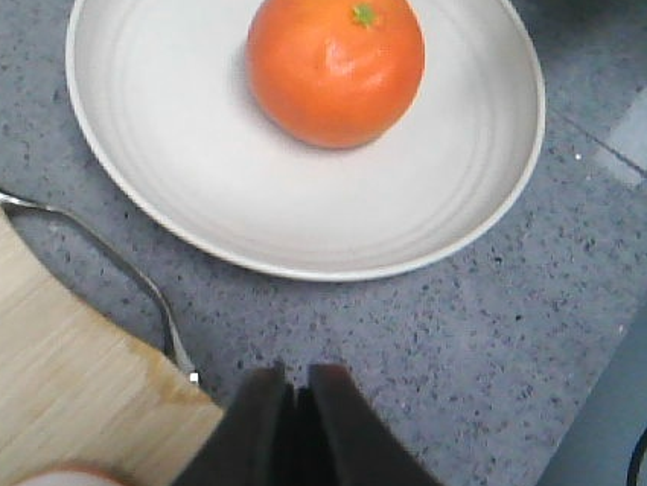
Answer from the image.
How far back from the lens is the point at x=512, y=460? Estimated at 28.1 centimetres.
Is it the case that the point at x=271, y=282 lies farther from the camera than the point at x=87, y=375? yes
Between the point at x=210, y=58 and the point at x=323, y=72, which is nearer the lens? The point at x=323, y=72 is closer.
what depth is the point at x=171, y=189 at Estimated at 29.7 centimetres.
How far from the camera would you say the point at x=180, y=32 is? Roughly 33.7 centimetres.
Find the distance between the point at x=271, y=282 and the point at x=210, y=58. It comes to 11.2 centimetres.
